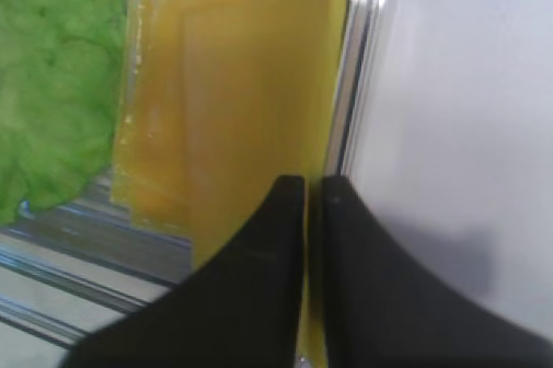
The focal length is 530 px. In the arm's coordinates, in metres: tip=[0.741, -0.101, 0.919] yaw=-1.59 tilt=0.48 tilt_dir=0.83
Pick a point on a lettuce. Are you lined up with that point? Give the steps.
Lettuce: at (42, 12)
Where the gripper would land: (386, 163)
Offset right in the picture: about -0.119 m
Offset up in the picture: about 0.053 m
Picture right, in the arm's axes = (cos(yaw), sin(yaw)) = (cos(-1.59), sin(-1.59)) = (-0.019, -1.000)
Picture up, in the arm's axes = (-sin(yaw), cos(yaw)) = (1.000, -0.019)
Move = offset right * picture right + offset up * picture up = -0.119 * (-0.019, -1.000) + 0.053 * (1.000, -0.019) = (0.055, 0.118) m
New position = tip + move = (0.741, -0.101) + (0.055, 0.118) = (0.796, 0.017) m
Distance to move = sqrt(0.055^2 + 0.118^2) = 0.130 m
Lined up (within 0.02 m)? 0.130 >= 0.02, so no
